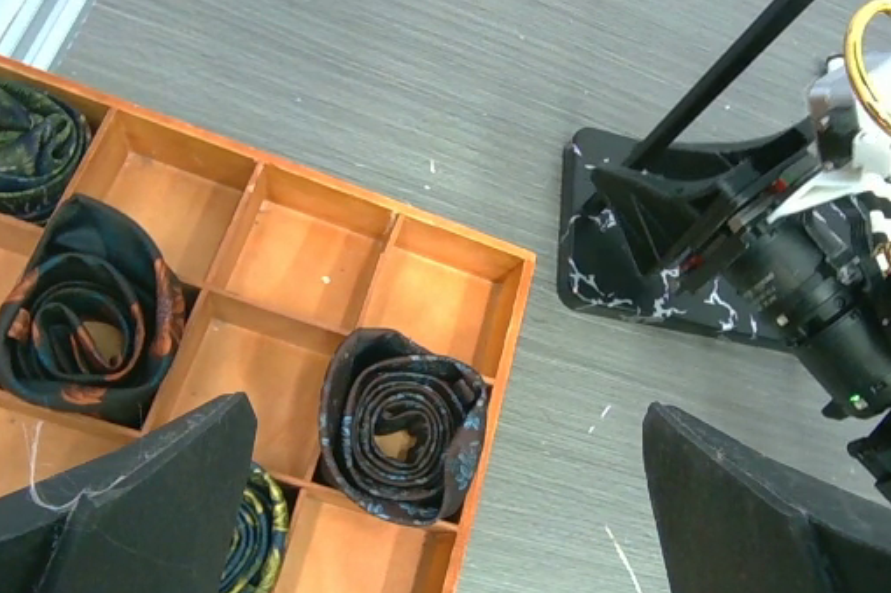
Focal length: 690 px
After spinning the image half a turn, is the gold scroll hook near [860, 79] on the right-hand side? Answer: No.
Measured horizontally, which side edge of the photo is a shorter distance from the gold scroll hook near [860, 79]: left or right? Answer: Right.
